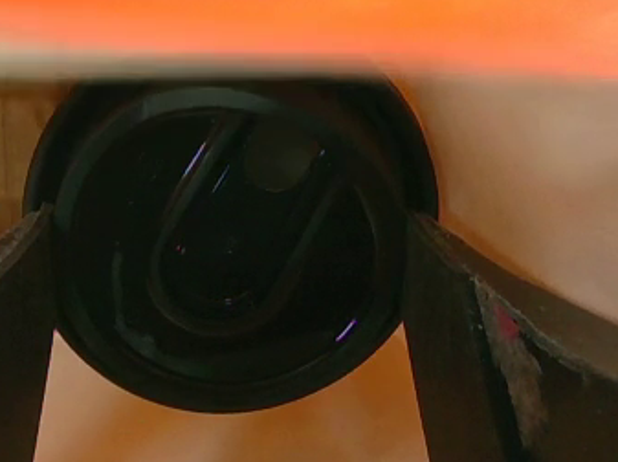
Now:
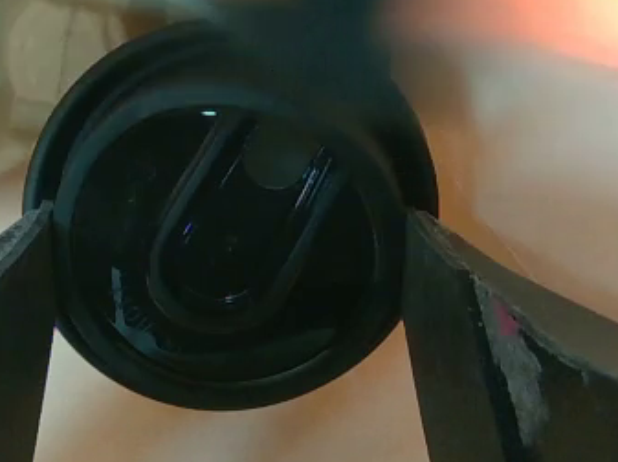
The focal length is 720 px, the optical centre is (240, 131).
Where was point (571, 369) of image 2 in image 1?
on the gripper
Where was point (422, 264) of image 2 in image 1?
on the gripper
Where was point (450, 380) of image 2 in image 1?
on the gripper
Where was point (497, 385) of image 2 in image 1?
on the gripper
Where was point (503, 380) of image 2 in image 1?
on the gripper
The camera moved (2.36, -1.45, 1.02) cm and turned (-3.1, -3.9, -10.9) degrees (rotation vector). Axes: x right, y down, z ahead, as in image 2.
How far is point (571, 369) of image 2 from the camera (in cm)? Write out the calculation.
In image 1: it moves with the camera, so can't triangulate
Depth ~ 7.3 cm
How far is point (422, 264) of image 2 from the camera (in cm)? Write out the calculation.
In image 1: it moves with the camera, so can't triangulate
Depth ~ 12.9 cm
